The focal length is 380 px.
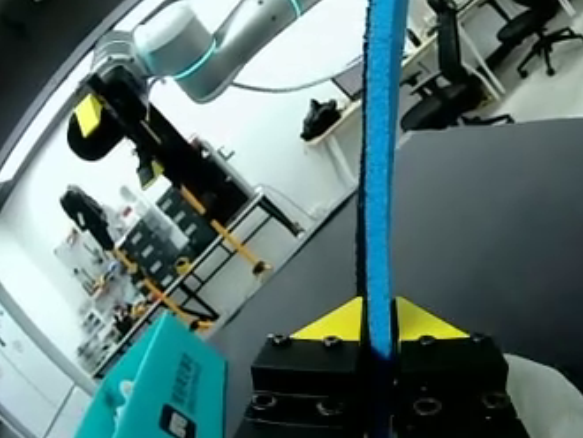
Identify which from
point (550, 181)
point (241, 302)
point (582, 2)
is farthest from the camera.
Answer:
point (582, 2)

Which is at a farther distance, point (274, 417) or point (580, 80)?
point (580, 80)

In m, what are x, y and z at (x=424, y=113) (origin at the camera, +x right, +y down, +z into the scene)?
(0.819, -0.648, 2.140)

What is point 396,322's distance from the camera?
0.315 feet

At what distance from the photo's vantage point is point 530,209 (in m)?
0.355

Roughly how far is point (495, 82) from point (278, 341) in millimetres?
3210

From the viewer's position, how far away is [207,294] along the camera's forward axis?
3.364m

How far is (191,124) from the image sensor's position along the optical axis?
3022 millimetres

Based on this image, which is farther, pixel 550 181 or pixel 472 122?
pixel 472 122

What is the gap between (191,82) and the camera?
57.6 cm

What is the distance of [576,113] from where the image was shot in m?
1.564

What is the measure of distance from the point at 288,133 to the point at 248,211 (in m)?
0.817

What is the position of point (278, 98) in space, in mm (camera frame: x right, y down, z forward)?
(-132, -994, 3006)

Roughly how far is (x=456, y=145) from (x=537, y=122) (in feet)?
0.646

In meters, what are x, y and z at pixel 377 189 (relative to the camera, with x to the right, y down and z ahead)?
(0.018, -0.006, 0.077)

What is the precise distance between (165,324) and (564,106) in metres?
2.291

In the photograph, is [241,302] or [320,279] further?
[241,302]

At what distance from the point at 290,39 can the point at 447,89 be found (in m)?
1.457

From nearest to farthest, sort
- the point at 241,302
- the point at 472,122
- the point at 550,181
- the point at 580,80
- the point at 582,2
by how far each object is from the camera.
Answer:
the point at 550,181, the point at 241,302, the point at 580,80, the point at 472,122, the point at 582,2

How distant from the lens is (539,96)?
6.684 ft

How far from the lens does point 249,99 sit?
2999 millimetres

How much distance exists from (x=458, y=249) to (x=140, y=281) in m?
2.808

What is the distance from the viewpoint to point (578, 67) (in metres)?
1.838
